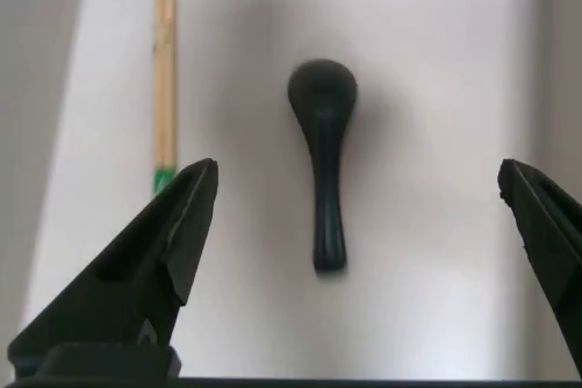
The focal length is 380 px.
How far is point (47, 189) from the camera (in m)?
0.243
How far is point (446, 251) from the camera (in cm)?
26.3
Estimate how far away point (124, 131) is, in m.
0.256
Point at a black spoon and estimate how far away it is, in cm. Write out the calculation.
Pixel: (323, 87)
Opposite edges: (322, 59), (322, 271)
Apparent size = 271 - 59 = 212 px
Real size: about 14.6 cm
Depth = focal length * real size / apparent size = 380 * 14.6 / 212 = 26.2 cm
